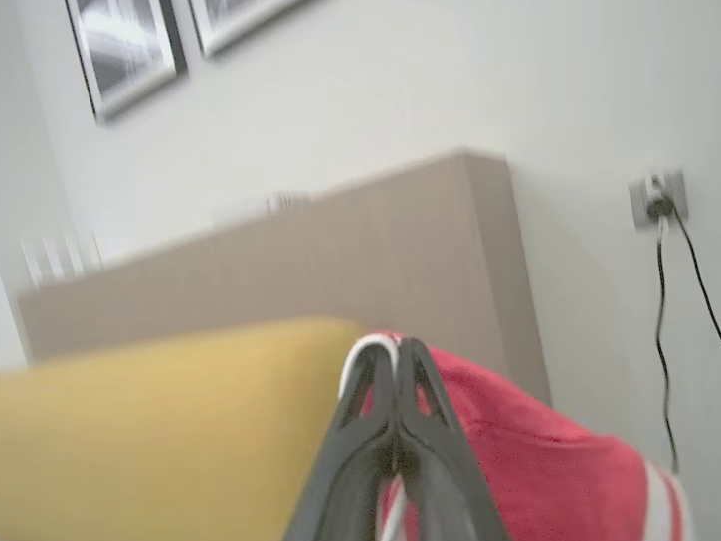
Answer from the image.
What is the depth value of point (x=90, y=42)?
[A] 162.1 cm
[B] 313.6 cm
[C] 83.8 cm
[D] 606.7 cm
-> [A] 162.1 cm
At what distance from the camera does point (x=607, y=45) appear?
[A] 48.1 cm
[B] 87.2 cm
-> [B] 87.2 cm
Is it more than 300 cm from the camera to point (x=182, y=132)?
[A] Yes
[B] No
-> [B] No
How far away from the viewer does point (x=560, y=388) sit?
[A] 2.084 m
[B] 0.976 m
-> [B] 0.976 m
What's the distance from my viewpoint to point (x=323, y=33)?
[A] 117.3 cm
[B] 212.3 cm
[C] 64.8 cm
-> [A] 117.3 cm
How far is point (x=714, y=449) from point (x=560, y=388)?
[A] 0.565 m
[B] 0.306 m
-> [B] 0.306 m
